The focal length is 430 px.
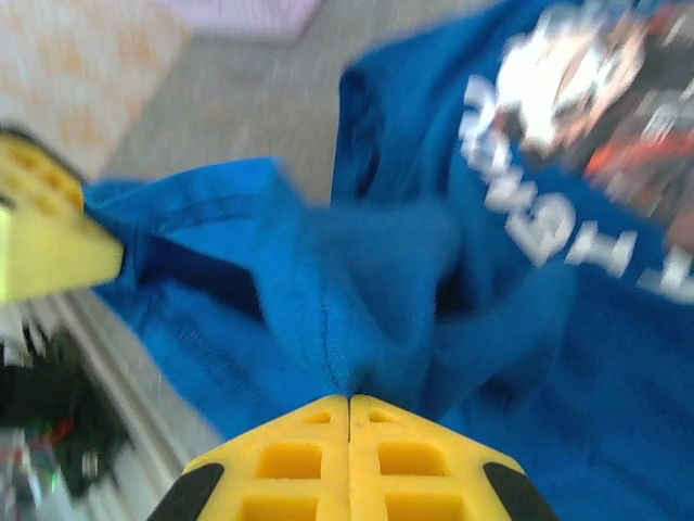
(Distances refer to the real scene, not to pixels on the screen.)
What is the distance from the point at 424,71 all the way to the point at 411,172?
0.073m

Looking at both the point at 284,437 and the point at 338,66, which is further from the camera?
the point at 338,66

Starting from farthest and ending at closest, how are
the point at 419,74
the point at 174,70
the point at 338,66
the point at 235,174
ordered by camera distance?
1. the point at 174,70
2. the point at 338,66
3. the point at 419,74
4. the point at 235,174

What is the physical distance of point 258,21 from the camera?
448 mm

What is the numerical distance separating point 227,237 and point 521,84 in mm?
210

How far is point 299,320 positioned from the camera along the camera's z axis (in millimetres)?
101

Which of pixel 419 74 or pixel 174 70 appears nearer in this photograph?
pixel 419 74

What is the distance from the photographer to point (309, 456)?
7.1cm

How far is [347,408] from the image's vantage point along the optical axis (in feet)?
0.273

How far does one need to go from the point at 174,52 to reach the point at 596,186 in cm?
61.1

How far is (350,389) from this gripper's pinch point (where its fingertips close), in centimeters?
0.6

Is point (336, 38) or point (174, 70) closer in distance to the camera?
point (336, 38)

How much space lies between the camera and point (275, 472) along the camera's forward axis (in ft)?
0.235

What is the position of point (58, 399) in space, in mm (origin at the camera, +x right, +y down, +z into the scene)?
(-263, 128, 376)

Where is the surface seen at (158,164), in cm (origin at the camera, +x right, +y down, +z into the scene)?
(-23.0, -11.1, 50.4)

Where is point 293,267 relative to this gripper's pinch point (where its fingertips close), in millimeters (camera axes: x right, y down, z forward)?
(-15, -33, 10)

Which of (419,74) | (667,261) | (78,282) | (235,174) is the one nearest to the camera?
(235,174)

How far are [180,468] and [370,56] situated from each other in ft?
1.104

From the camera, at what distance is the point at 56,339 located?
0.456m

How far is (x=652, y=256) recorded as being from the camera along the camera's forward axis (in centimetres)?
19.3

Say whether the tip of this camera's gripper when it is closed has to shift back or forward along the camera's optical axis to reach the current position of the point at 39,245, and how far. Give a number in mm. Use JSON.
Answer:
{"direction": "forward", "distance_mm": 43}

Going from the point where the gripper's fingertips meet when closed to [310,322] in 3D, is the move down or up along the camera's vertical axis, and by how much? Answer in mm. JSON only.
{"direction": "up", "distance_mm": 20}

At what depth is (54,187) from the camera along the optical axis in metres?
0.157

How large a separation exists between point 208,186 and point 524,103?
0.201 metres

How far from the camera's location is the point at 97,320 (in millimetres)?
450

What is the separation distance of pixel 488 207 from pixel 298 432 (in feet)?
0.650

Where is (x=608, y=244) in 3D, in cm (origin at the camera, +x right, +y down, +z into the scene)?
(12.5, -0.6, 20.5)
